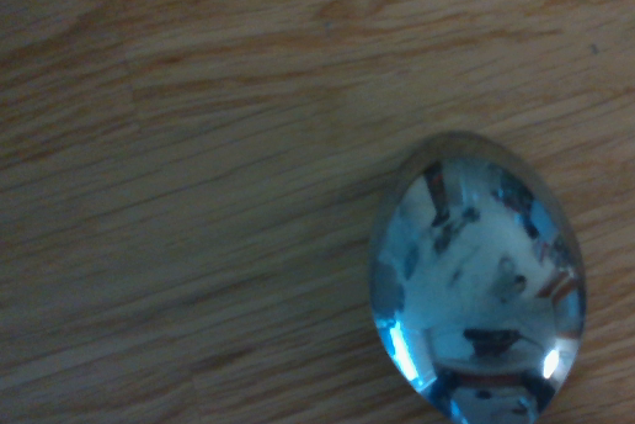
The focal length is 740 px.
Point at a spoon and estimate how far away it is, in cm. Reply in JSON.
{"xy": [476, 271], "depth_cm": 12.8}
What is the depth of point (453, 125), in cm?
15.0
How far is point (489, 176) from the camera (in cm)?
13.1
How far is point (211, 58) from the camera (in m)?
0.152
